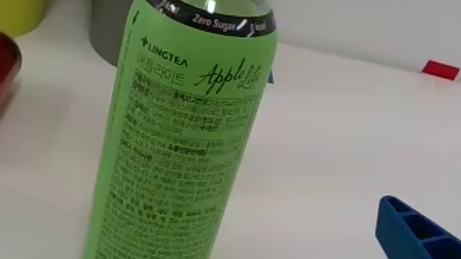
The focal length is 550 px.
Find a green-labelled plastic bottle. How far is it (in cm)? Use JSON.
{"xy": [191, 128], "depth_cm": 20.9}
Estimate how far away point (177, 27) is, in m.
0.196
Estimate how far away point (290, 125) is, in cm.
48.9
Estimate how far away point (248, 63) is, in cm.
20.2
